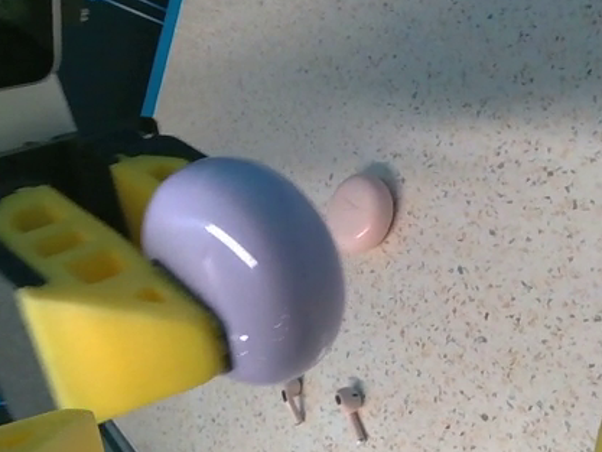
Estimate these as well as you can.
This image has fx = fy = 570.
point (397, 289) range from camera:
33 cm.
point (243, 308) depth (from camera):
11 cm.
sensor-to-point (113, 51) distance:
76 cm.
